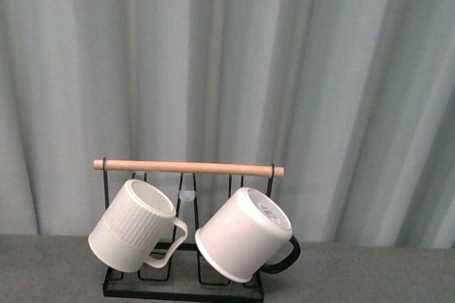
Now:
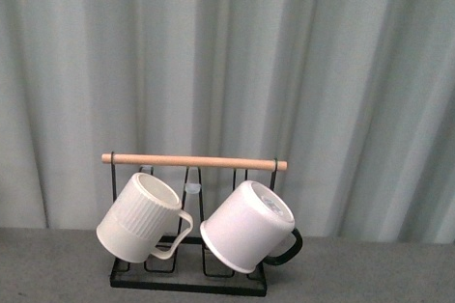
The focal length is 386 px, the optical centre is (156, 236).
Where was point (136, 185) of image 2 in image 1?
[129, 193]
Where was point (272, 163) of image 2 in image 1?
[269, 169]
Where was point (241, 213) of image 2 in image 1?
[237, 222]
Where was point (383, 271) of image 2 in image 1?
[381, 277]
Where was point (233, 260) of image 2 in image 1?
[229, 269]
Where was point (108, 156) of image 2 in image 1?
[100, 163]
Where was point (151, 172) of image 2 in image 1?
[144, 178]
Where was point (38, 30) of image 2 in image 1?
[26, 32]
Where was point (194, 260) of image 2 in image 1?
[189, 267]
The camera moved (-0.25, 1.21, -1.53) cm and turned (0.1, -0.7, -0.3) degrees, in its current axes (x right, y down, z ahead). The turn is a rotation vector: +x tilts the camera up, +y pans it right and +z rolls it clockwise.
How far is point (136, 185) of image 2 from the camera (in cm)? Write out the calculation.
Match in image 1: (129, 193)
Lens distortion: small
Without the rotation = (129, 193) rotated by (-0.1, 0.7, 0.3) degrees = (134, 194)
Disparity in y = 194 − 185 = 9 px, too small to triangulate
Depth by eye ≈ 47.6 cm
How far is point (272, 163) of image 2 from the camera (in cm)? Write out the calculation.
Match in image 1: (269, 169)
Lens distortion: small
Without the rotation = (269, 169) rotated by (-0.1, 0.7, 0.3) degrees = (274, 170)
Disparity in y = 170 − 163 = 7 px, too small to triangulate
Depth by eye ≈ 50.4 cm
